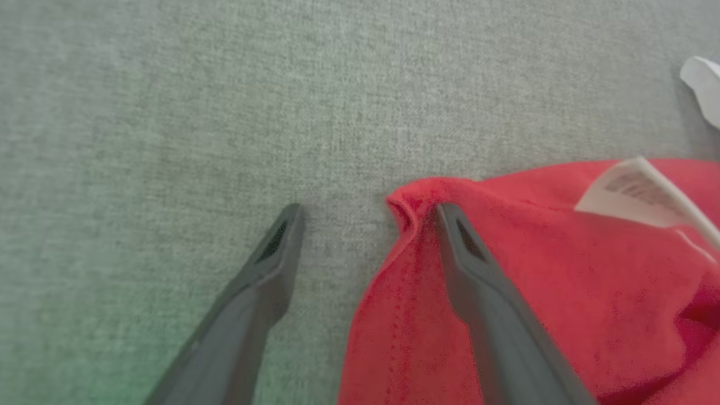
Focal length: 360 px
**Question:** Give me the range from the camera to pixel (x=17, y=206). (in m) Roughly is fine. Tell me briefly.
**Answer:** Along the camera's viewing axis, pixel (x=17, y=206) is 0.08 metres out.

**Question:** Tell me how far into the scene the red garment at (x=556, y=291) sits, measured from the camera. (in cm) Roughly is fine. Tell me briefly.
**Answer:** Looking through the camera, the red garment at (x=556, y=291) is about 11 centimetres away.

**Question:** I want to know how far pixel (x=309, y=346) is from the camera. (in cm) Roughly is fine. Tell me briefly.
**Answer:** Looking through the camera, pixel (x=309, y=346) is about 9 centimetres away.

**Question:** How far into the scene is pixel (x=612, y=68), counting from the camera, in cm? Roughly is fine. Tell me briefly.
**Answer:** In camera coordinates, pixel (x=612, y=68) has a depth of 14 centimetres.

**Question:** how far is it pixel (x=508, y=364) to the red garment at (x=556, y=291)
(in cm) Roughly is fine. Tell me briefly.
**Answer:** As the crow flies, pixel (x=508, y=364) to the red garment at (x=556, y=291) is 6 centimetres.

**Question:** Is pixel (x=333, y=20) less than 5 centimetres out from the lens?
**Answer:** Nope

